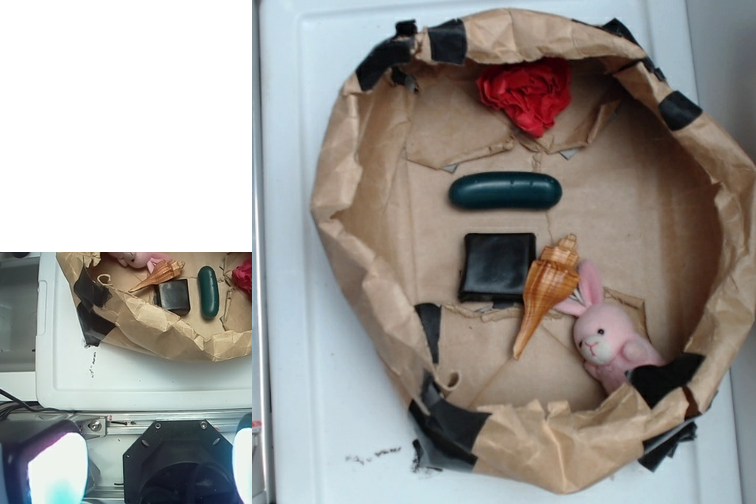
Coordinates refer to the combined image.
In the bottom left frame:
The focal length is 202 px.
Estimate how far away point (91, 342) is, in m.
0.292
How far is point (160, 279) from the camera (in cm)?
27.0
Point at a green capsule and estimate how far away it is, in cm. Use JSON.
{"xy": [209, 292], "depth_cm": 27.9}
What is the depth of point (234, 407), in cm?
28.7
